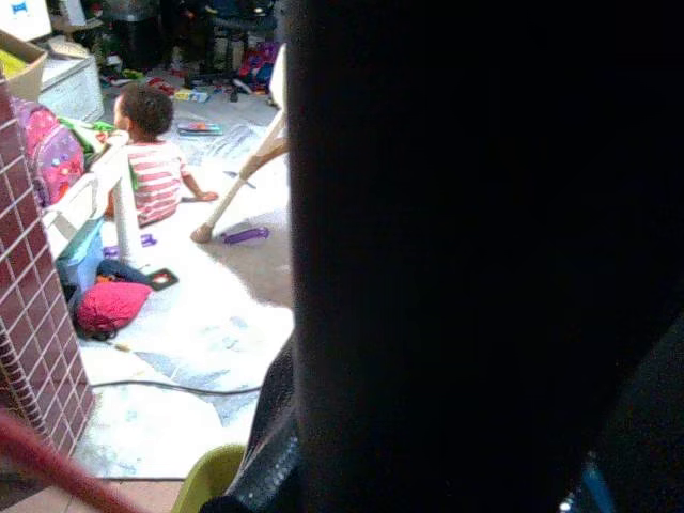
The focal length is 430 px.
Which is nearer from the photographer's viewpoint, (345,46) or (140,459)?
(345,46)

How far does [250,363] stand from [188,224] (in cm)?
61.1

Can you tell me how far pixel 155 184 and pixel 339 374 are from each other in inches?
54.89

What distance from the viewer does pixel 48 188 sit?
75.7cm

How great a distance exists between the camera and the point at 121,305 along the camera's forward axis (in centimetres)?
103.2

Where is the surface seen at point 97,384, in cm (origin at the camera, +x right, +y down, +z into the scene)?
(-51.9, 28.1, 91.9)

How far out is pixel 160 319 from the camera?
1091 mm

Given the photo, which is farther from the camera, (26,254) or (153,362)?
(153,362)

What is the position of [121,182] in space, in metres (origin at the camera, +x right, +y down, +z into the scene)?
(-0.541, -0.173, 1.061)

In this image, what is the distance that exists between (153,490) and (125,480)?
5.6 cm

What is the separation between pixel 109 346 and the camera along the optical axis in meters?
1.000

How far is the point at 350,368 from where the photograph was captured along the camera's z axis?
6.4 cm

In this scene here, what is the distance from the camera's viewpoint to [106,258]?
3.859 ft

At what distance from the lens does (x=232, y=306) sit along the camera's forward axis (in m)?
1.166

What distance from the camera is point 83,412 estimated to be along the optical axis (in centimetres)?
83.4

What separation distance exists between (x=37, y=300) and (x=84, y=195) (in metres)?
0.287

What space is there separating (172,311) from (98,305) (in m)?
0.174

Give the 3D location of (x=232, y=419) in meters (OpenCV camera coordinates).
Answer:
(-0.227, 0.349, 0.902)

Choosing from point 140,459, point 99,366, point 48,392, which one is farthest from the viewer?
point 99,366

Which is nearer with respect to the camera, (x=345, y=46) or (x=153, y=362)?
(x=345, y=46)

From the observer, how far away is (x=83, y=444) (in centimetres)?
81.7

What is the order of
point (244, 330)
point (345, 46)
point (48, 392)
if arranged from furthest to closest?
point (244, 330)
point (48, 392)
point (345, 46)
